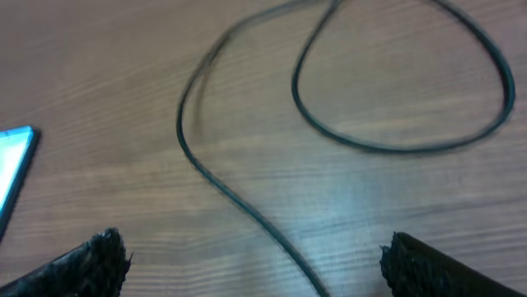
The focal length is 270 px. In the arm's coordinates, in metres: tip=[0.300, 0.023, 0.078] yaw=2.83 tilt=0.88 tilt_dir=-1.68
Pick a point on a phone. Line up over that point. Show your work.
Phone: pixel (19, 139)
Spot straight below the gripper: (292, 255)
Offset right in the image: about -0.281 m
Offset up in the image: about 0.112 m
Image right, in the arm's axes = (cos(yaw), sin(yaw)) = (cos(2.83), sin(2.83)) = (-0.952, 0.307)
Image up, in the arm's axes = (-sin(yaw), cos(yaw)) = (-0.307, -0.952)
Move = offset right * image right + offset up * image up = -0.281 * (-0.952, 0.307) + 0.112 * (-0.307, -0.952) = (0.233, -0.193) m
Goal = tip + move = (0.300, 0.023) + (0.233, -0.193) = (0.533, -0.170) m
Length of the move = sqrt(0.233^2 + (-0.193)^2) = 0.303 m
Lined up before the move (within 0.02 m)? 0.303 >= 0.02, so no
